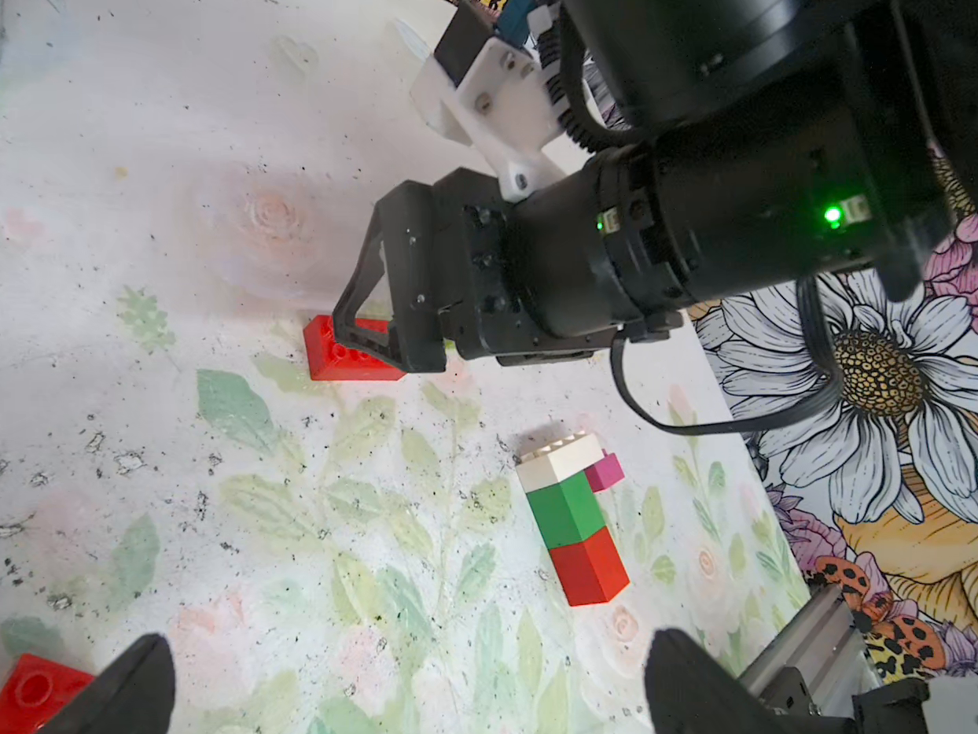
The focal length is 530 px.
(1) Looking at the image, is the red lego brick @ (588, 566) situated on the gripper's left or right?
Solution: right
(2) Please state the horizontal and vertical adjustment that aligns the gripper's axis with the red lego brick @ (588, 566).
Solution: 11.4 cm to the right and 18.3 cm down
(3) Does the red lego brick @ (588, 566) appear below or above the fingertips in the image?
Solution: above
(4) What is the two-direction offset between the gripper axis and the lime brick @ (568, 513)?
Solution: 10.2 cm to the right and 15.8 cm down
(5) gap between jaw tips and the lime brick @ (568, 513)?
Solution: 28.7 cm
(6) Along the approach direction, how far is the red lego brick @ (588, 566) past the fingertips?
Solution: 19.6 cm
